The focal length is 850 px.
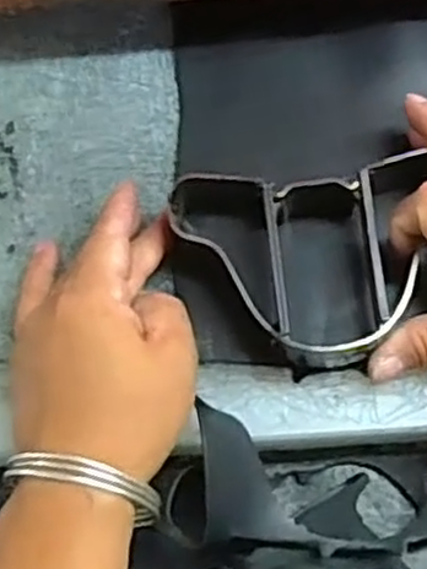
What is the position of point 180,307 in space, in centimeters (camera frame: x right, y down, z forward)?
(-1.4, 1.0, 38.3)

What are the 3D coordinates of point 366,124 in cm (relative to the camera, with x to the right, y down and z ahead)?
(7.9, -8.3, 42.9)

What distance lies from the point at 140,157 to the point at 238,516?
0.188 metres

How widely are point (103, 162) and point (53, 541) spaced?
0.201 m

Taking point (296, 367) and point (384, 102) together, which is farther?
point (384, 102)

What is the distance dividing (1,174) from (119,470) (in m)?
0.186

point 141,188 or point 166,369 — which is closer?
point 166,369

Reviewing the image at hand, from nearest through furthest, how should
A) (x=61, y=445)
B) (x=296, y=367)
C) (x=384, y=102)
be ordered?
(x=61, y=445) → (x=296, y=367) → (x=384, y=102)

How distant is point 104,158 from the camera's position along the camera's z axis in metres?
0.447

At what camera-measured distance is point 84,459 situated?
343 mm

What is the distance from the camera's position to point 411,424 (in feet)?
1.244

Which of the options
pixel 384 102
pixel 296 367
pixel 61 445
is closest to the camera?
pixel 61 445

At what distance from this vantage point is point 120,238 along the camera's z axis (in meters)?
0.378

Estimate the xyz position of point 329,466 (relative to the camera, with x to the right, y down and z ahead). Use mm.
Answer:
(57, 89, 415)

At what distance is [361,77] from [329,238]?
0.094 metres

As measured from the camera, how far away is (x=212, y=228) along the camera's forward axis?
0.420 metres

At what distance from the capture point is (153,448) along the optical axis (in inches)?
13.96

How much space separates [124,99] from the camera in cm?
45.8

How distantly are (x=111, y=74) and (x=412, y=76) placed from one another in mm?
164

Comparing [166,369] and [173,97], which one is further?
[173,97]

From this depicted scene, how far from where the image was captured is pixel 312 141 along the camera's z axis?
430 mm

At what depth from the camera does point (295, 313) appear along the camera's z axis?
15.97 inches

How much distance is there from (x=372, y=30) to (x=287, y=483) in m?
0.248
